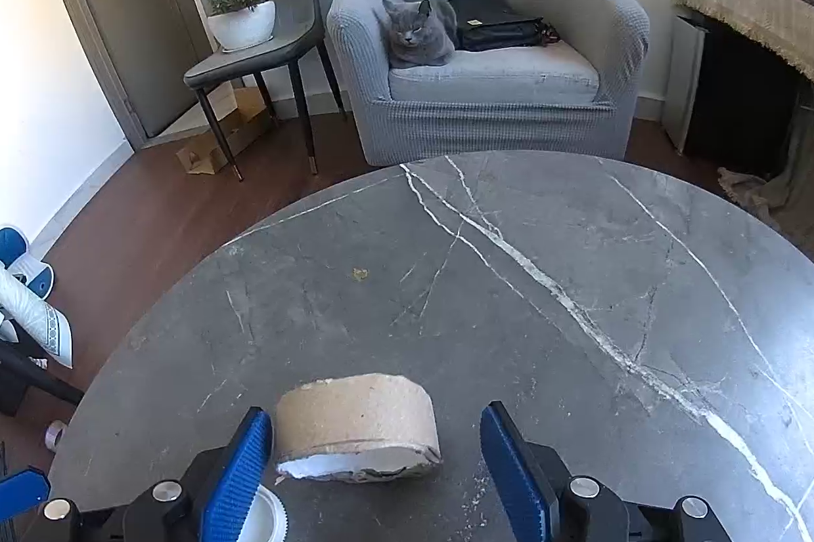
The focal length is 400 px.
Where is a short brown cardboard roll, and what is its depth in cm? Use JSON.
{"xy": [357, 426], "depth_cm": 9.5}
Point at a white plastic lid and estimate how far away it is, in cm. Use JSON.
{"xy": [261, 527], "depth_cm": 12.0}
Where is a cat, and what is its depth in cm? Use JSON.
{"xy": [418, 33], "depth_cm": 69.2}
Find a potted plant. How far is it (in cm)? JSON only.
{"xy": [245, 19], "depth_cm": 93.6}
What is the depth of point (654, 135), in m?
1.107
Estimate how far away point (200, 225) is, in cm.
119.6
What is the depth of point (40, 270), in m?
1.232
